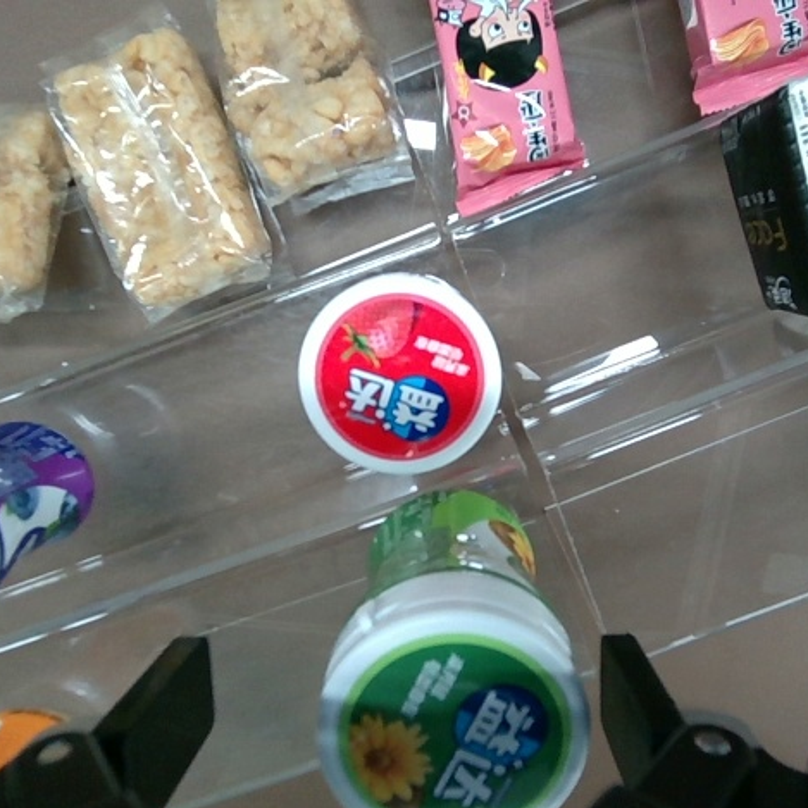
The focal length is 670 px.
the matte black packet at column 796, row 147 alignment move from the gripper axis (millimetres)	right 112 and up 127
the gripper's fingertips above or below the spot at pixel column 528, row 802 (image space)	above
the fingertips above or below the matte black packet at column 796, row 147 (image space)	below
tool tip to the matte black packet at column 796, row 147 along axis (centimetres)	6
